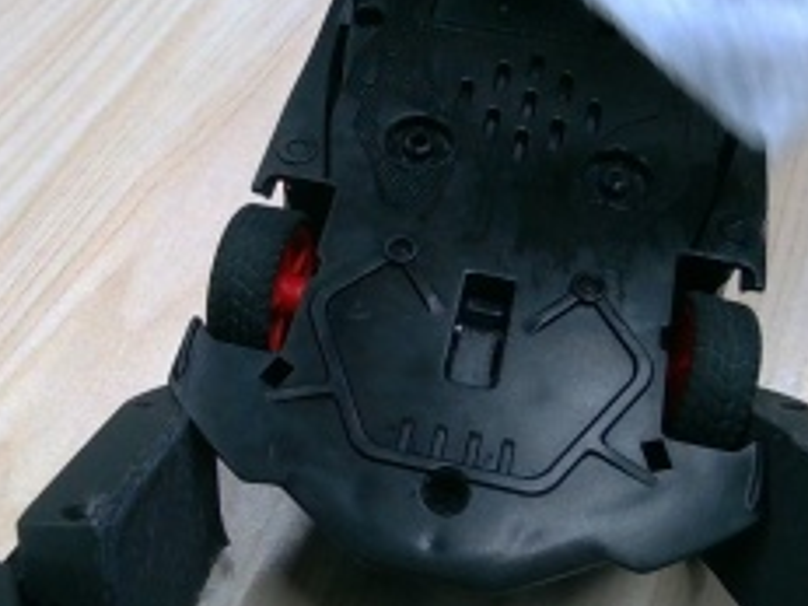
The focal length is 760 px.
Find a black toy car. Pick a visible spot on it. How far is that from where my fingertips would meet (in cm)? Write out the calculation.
Where the fingertips would meet: at (456, 429), depth ≈ 11.4 cm
Black toy car: at (466, 366), depth ≈ 8.2 cm
Forward = object depth − fingertip depth = 8.2 − 11.4 = -3.2 cm
Right of the fingertips ≈ -0.1 cm
Down from the fingertips ≈ -0.9 cm
Distance = √(forward² + right² + down²) = √((-3.2)² + (-0.1)² + (-0.9)²) = 3.3 cm
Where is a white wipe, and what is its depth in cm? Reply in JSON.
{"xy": [750, 22], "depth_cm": 8.5}
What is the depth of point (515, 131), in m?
0.090
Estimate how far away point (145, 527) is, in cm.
7.2
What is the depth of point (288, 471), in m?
0.078
